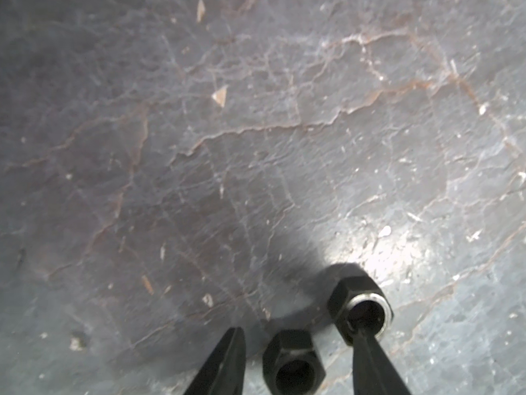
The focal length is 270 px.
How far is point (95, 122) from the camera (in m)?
0.084
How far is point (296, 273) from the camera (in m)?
0.102
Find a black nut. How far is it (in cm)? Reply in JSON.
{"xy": [294, 371], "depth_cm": 10.2}
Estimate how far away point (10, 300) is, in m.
0.088
